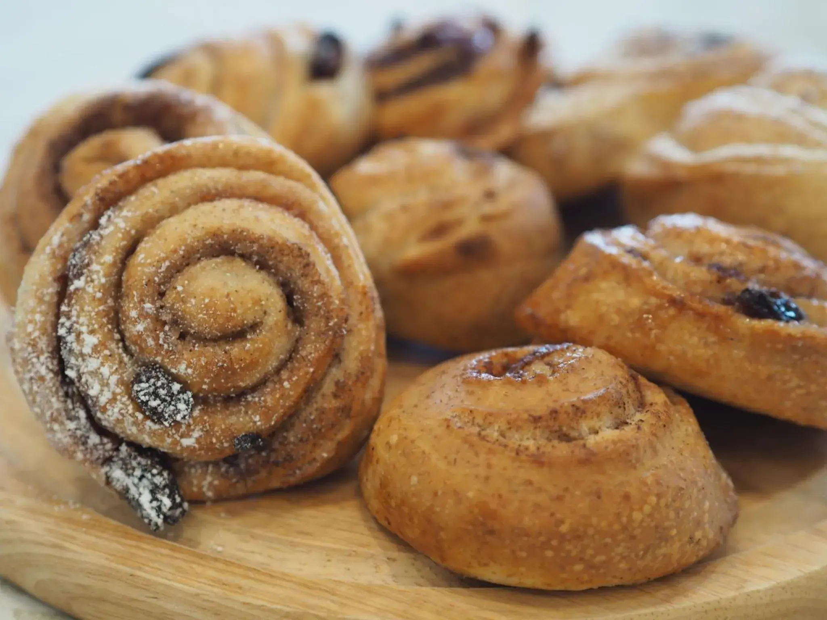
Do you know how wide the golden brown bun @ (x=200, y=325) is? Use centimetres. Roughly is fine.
8 centimetres

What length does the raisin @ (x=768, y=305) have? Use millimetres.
16 millimetres

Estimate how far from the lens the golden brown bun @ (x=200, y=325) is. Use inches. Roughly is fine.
10 inches

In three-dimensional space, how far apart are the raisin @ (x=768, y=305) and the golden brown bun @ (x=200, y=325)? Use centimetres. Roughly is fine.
12 centimetres

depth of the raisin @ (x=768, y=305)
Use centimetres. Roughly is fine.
26 centimetres

